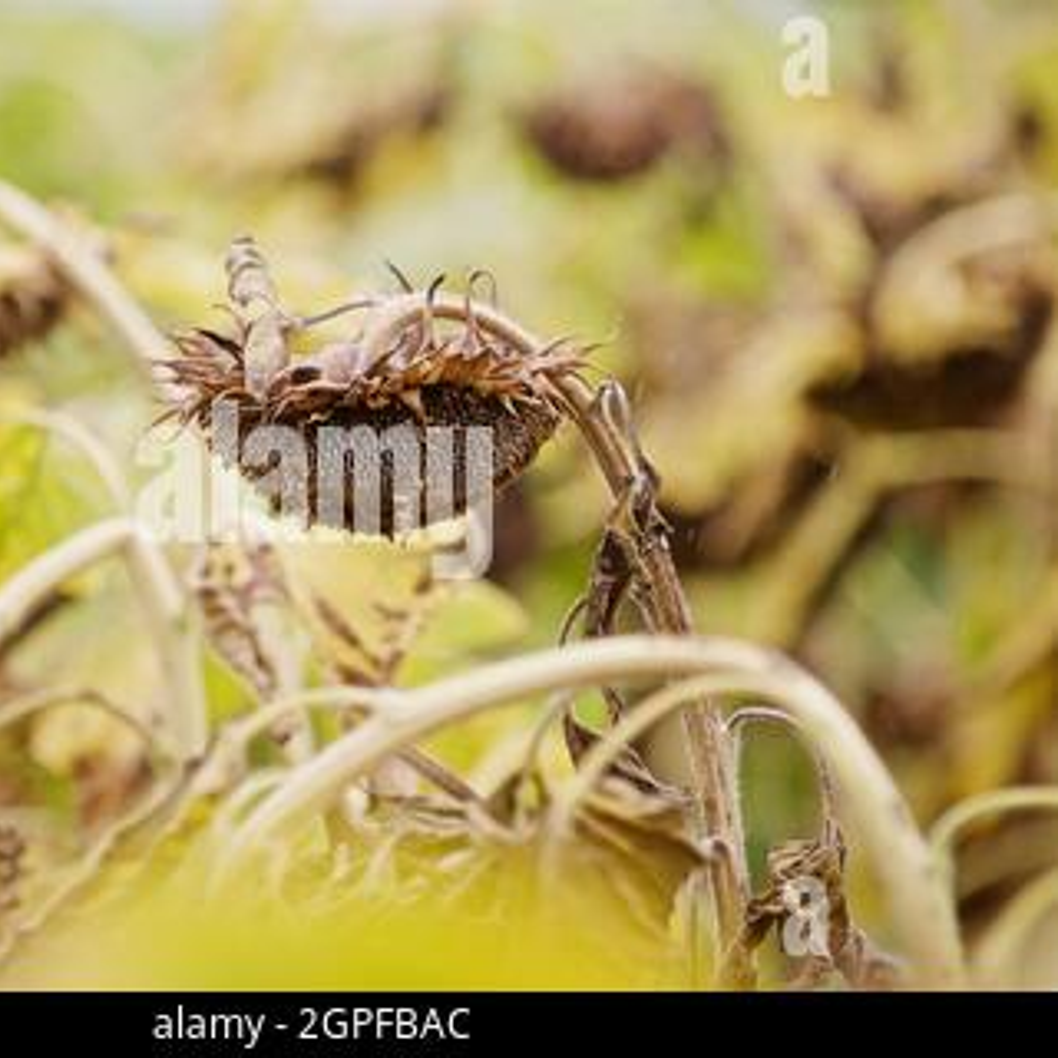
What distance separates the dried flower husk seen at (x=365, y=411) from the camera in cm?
Approx. 139cm.

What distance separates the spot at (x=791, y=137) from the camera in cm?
Approx. 188cm.

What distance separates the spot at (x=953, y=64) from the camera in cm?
Approx. 186cm.

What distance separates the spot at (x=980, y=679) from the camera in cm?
Approx. 184cm.

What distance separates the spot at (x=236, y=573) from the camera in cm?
Approx. 162cm.

